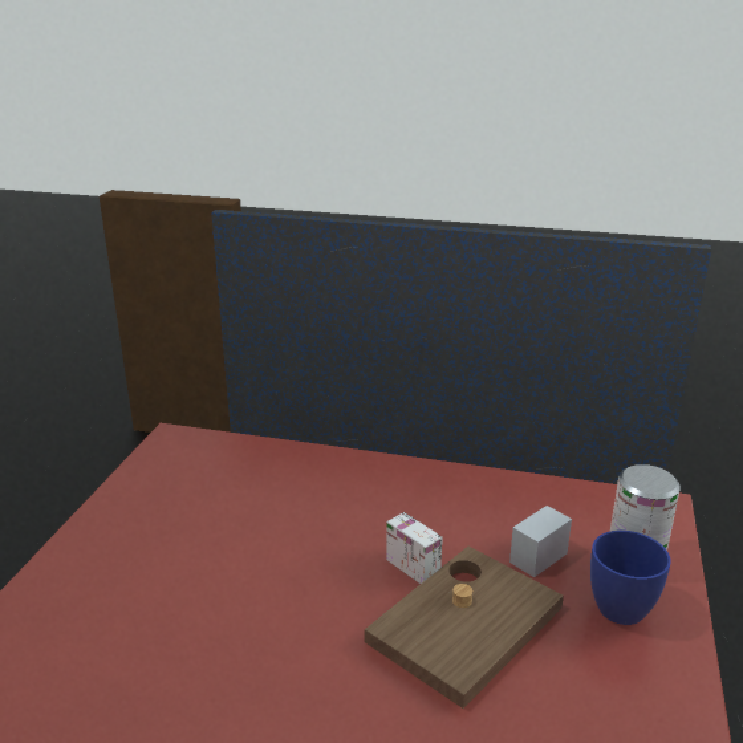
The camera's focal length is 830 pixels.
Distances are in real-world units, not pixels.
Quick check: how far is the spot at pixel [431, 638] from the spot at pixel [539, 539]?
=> approx. 0.180 m
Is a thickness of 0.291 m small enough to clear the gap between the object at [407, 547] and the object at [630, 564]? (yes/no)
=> no
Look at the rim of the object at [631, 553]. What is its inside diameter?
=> approx. 0.075 m
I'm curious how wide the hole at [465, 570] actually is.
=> approx. 0.037 m
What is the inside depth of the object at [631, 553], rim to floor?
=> approx. 0.070 m
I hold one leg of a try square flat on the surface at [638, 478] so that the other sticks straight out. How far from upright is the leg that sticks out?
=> approx. 0 deg
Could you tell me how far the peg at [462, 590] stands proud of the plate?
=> approx. 0.015 m
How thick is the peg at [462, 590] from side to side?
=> approx. 0.021 m
